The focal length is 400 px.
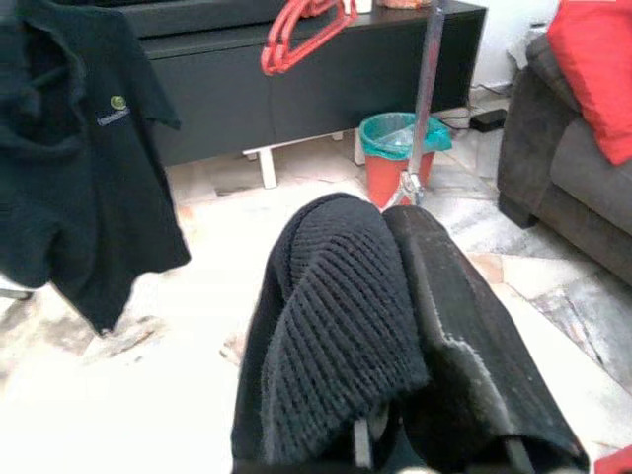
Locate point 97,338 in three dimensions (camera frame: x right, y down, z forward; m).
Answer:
(-0.546, 0.262, 0.988)

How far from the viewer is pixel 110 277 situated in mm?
849

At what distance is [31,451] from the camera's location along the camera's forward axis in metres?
0.797

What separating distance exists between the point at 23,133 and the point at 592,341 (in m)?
1.192

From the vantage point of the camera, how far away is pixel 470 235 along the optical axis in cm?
122.4

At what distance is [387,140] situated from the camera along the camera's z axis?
128.1cm

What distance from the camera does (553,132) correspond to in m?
1.015

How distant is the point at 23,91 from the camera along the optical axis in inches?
21.86

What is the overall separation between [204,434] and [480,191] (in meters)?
1.144

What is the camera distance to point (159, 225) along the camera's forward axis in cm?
88.7

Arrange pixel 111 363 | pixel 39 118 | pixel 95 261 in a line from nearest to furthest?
pixel 39 118 → pixel 95 261 → pixel 111 363

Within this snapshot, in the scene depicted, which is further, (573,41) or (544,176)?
(544,176)

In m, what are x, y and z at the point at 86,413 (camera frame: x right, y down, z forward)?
(-0.491, 0.384, 0.846)

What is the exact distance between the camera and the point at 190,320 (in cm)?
101.8

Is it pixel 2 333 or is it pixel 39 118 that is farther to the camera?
pixel 2 333

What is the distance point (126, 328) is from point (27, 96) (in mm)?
627

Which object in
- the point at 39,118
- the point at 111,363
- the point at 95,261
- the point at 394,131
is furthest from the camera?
the point at 394,131

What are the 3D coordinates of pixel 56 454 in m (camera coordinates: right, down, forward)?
(-0.516, 0.440, 0.790)

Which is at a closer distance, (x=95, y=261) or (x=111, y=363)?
(x=95, y=261)

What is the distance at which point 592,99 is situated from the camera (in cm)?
85.2

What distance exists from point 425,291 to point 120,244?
34.96 inches

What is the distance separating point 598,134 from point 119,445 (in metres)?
1.204

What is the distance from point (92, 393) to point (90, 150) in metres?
0.543
